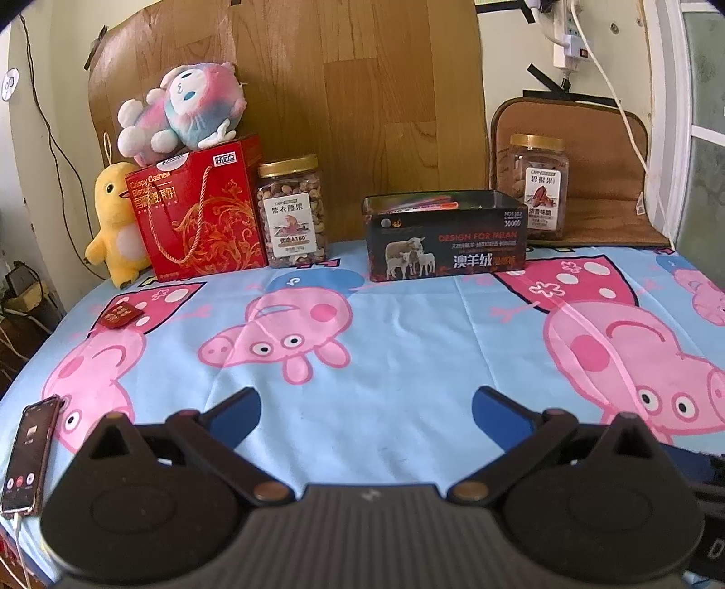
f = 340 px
Distance from camera to the spot at (445, 138): does it exceed 1000 mm?
A: No B: Yes
A
Roughly how far is the spot at (613, 110) from the small red snack packet located at (119, 314) in the actual scene?
A: 901 mm B: 434 mm
A
Give me the range from the camera to the small red snack packet located at (119, 314).
A: 388 mm B: 844 mm
A
Tell me if the spot at (613, 110) is beyond 800 mm from the camera.
A: Yes B: No
B
Which object, the spot at (359, 105) or the spot at (215, 298), has more distance to the camera?
A: the spot at (359, 105) B: the spot at (215, 298)
A
